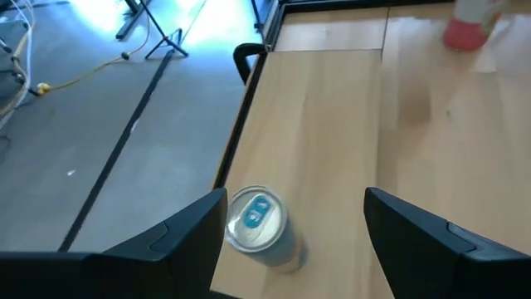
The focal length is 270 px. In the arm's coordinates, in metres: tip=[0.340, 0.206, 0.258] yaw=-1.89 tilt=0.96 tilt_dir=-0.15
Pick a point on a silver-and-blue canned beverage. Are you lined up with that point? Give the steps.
Silver-and-blue canned beverage: pixel (262, 235)
Spot straight below the gripper: (326, 280)
Error right in the picture ≈ -0.034 m
Error up in the picture ≈ 0.012 m
Picture right, in the arm's axes = (cos(yaw), sin(yaw)) = (cos(-1.89), sin(-1.89)) = (-0.314, -0.949)
Picture up, in the arm's axes = (-sin(yaw), cos(yaw)) = (0.949, -0.314)
Move = error right × picture right + error up × picture up = -0.034 × (-0.314, -0.949) + 0.012 × (0.949, -0.314) = (0.022, 0.028) m
New position = tip + move = (0.340, 0.206) + (0.022, 0.028) = (0.362, 0.234) m
Distance to move = √(0.022² + 0.028²) = 0.036 m
Lined up (within 0.02 m)? 0.036 ≥ 0.02, so no
